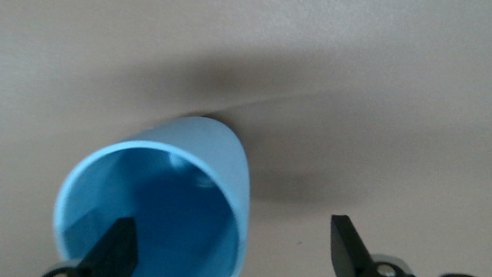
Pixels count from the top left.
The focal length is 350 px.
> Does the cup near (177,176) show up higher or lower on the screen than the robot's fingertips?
higher
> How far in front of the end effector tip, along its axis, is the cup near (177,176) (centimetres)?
8.1 cm
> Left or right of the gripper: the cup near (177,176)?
left
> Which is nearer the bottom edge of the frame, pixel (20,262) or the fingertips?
pixel (20,262)
